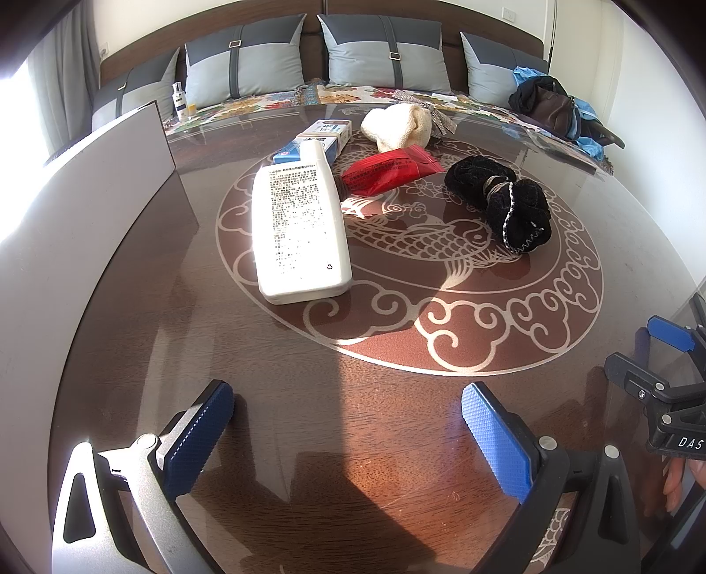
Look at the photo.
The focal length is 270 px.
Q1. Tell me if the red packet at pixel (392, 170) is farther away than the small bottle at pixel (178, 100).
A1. No

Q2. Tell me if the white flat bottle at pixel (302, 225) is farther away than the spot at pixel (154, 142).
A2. No

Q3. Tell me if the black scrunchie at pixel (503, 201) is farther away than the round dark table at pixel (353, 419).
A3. Yes

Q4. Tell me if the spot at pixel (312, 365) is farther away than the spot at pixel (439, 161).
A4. No

